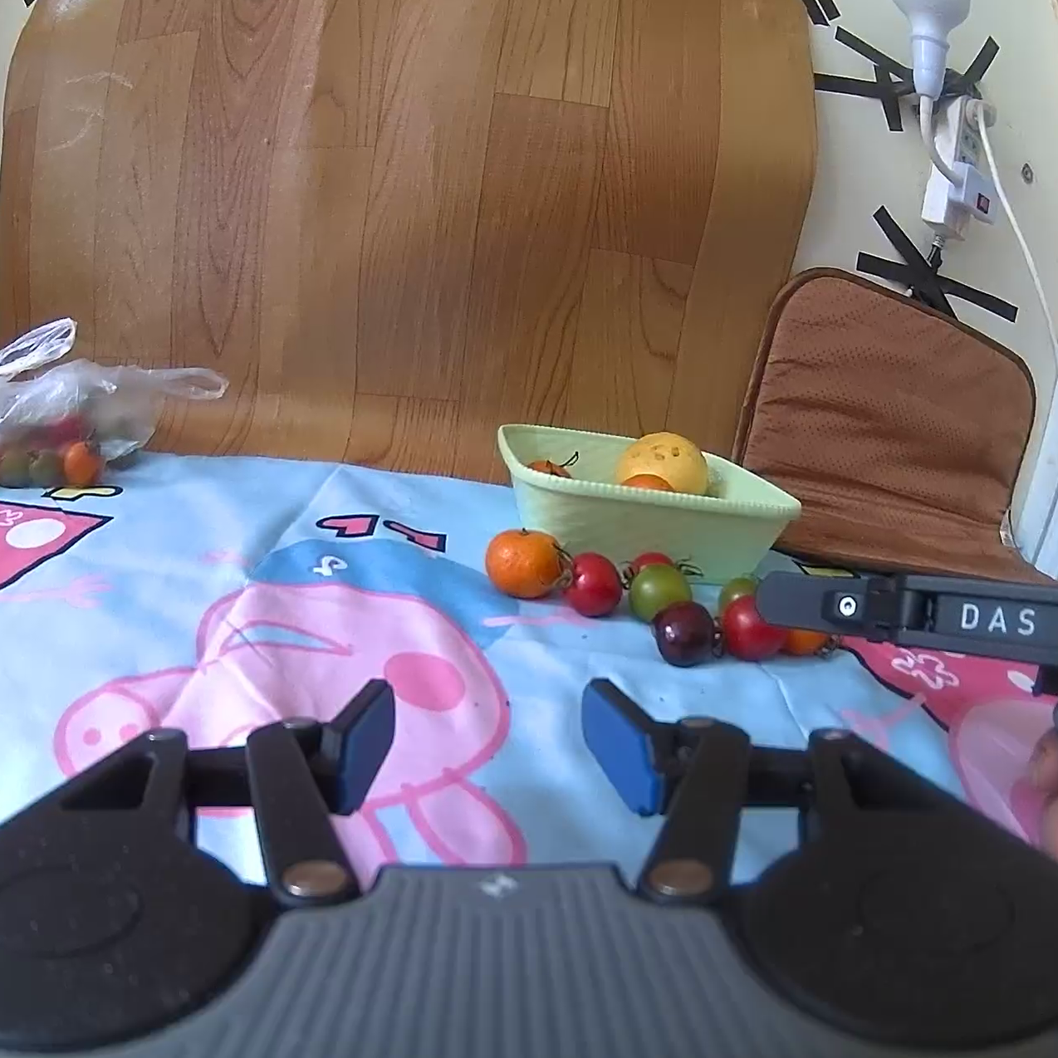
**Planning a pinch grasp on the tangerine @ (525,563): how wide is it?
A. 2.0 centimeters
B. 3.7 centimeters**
B.

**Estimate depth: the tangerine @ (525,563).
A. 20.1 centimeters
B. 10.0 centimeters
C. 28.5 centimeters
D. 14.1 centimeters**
C.

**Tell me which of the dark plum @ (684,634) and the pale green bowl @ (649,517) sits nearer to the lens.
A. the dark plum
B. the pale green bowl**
A.

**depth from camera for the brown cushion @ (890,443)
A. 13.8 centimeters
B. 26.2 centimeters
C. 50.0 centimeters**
C.

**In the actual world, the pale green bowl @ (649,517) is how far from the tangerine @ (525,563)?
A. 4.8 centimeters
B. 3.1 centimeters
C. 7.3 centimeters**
C.

